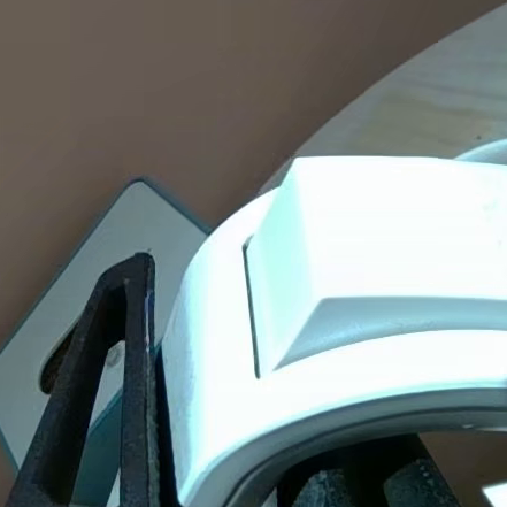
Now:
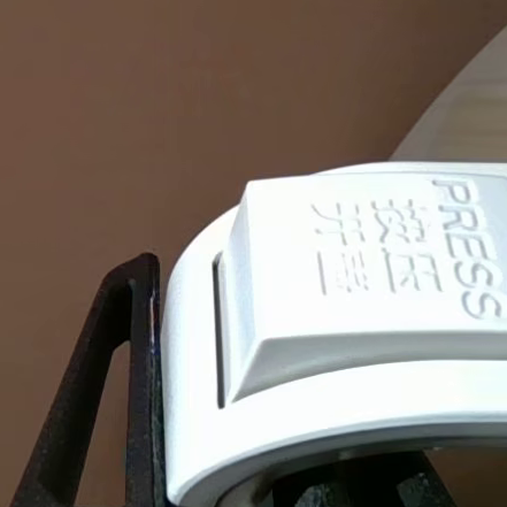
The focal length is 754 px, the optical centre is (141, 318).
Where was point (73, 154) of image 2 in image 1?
out of view
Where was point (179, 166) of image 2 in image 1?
[107, 89]
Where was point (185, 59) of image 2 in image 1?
out of view
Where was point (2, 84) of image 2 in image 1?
out of view
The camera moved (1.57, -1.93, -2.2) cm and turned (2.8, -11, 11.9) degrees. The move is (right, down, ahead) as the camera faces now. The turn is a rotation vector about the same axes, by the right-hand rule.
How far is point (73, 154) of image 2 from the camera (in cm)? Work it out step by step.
Same point in image 1: out of view, so can't triangulate
Depth: about 42.3 cm
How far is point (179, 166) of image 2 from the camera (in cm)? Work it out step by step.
Same point in image 1: (107, 89)
Lens distortion: small
Without the rotation = (107, 89) rotated by (-2.8, 11, -11.9) degrees = (208, 125)
Parallax in y = 125 - 166 = -41 px
Pixels from centre = 125 - 318 = -193 px
Depth = (focal length * move down - pixels from centre * move ahead) / parallax = (754 * (-1.93) - (-193) * (-2.2)) / (-41) = (-1455.22 - 424.6) / (-41) = -1879.82 / (-41) = 45.8 cm
